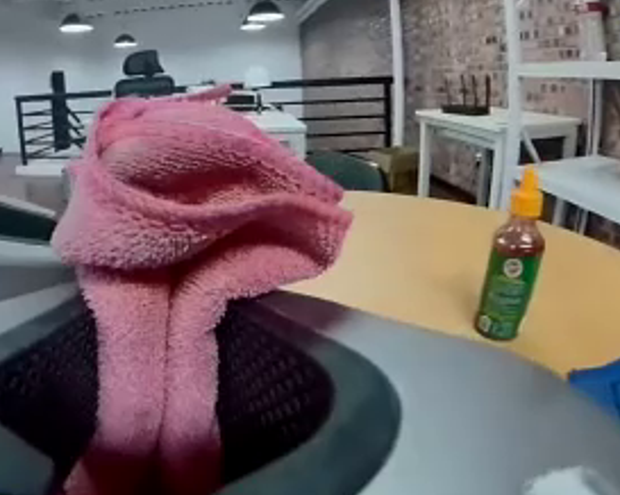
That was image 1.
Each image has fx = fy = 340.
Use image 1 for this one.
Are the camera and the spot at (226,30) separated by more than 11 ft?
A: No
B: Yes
B
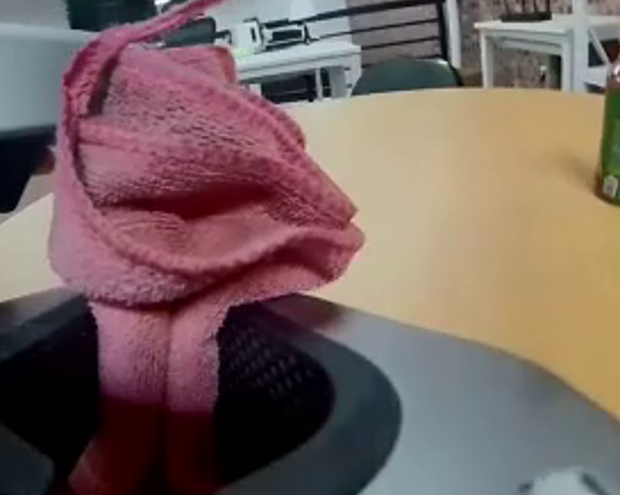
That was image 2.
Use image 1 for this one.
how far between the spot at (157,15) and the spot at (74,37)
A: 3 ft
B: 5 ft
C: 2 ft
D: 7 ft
B
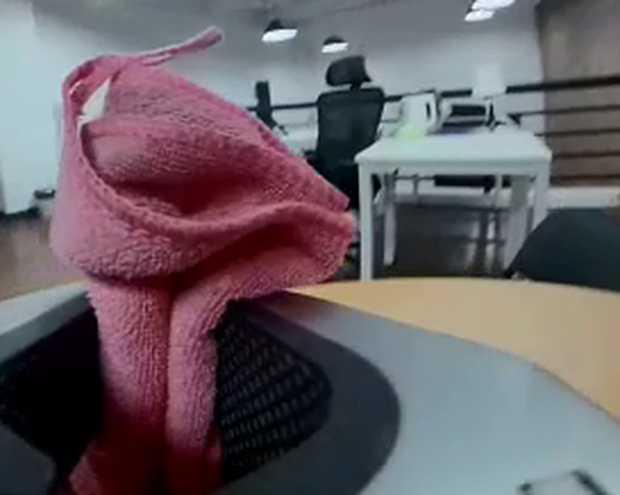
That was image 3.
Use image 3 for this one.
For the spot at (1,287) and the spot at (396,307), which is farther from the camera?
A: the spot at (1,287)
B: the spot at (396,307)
A
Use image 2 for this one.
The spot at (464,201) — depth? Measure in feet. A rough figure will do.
1 ft
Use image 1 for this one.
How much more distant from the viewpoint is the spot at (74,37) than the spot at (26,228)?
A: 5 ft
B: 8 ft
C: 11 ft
C
